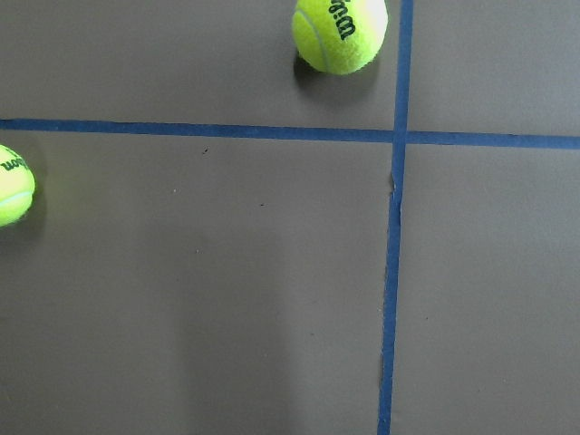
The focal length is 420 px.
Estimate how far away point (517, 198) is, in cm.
33.5
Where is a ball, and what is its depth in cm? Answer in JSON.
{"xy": [339, 33], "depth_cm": 28.0}
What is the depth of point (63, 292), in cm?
36.1
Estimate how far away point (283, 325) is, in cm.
35.0
